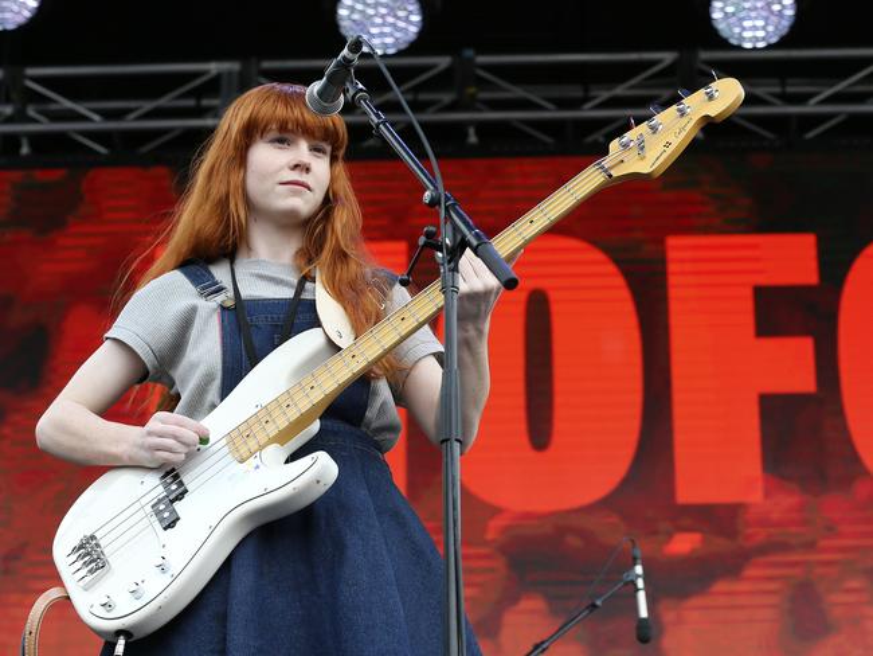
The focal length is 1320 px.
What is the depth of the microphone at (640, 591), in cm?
483.6
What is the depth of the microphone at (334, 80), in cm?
216.4
